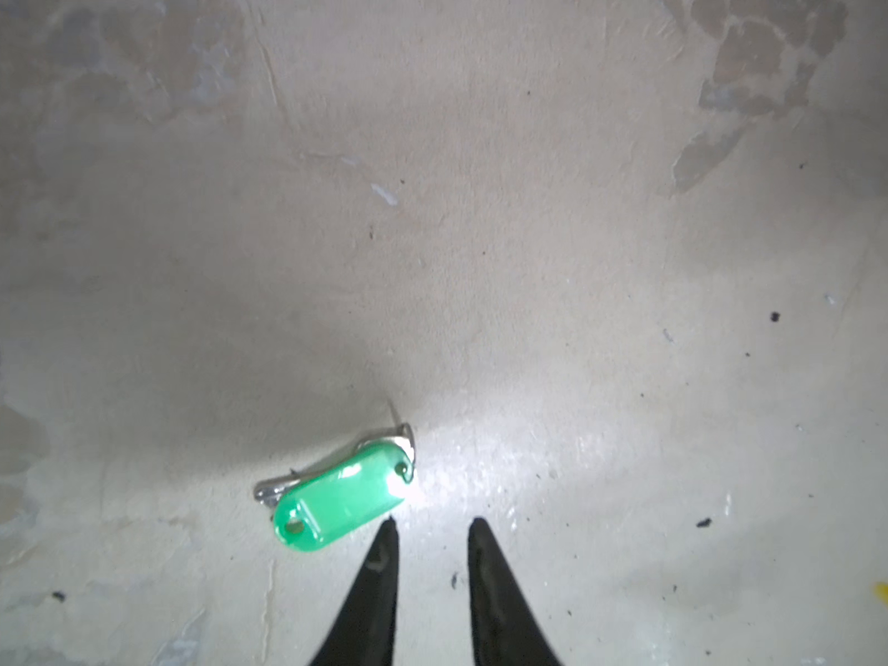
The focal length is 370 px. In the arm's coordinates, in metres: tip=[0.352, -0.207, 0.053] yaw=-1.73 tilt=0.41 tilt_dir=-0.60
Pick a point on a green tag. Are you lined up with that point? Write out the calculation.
Green tag: pixel (342, 498)
Where the gripper would land: (410, 469)
Gap right in the image ≈ -0.023 m
Gap up in the image ≈ -0.008 m
Image right, in the arm's axes = (cos(yaw), sin(yaw)) = (cos(-1.73), sin(-1.73)) = (-0.159, -0.987)
Image up, in the arm's axes = (-sin(yaw), cos(yaw)) = (0.987, -0.159)
Move = gap right * image right + gap up * image up = -0.023 * (-0.159, -0.987) + (-0.008) * (0.987, -0.159) = (-0.004, 0.024) m
Target = tip + move = (0.352, -0.207) + (-0.004, 0.024) = (0.348, -0.183) m
Distance to move = sqrt((-0.004)^2 + 0.024^2) = 0.024 m
Lined up (within 0.02 m)? 0.024 >= 0.02, so no
